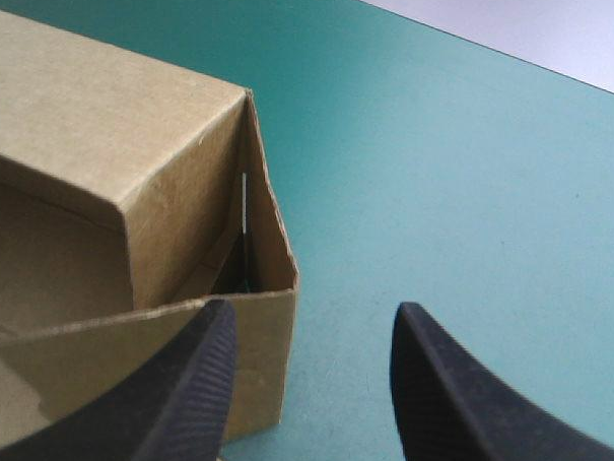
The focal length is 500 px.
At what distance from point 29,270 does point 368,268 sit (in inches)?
9.72

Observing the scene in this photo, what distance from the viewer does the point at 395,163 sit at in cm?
43.9

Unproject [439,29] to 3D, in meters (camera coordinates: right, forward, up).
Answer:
(0.140, 0.519, 0.211)

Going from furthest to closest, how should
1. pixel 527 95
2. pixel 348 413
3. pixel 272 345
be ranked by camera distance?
pixel 527 95
pixel 348 413
pixel 272 345

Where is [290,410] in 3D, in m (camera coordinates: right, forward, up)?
(-0.011, 0.341, -0.119)

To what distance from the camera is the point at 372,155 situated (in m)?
0.442

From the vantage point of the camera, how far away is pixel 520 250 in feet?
1.330

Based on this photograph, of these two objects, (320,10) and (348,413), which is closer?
(348,413)

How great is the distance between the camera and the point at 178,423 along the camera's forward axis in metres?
0.076

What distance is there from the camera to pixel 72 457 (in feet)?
0.203

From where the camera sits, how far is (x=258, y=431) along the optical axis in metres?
0.335

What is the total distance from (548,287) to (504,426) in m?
0.357

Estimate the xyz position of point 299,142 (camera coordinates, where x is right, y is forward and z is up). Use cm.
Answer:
(-0.6, 44.5, 7.9)

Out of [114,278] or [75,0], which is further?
[75,0]

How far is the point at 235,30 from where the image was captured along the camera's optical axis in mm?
507

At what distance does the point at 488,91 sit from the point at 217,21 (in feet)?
0.927

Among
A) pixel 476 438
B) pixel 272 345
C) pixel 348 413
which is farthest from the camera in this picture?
pixel 348 413

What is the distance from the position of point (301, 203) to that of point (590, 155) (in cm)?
26.7

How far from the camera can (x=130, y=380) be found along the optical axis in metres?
0.084

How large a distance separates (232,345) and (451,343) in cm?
4.9

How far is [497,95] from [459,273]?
198 mm

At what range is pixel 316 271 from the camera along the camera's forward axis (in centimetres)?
38.8

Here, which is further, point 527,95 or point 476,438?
point 527,95
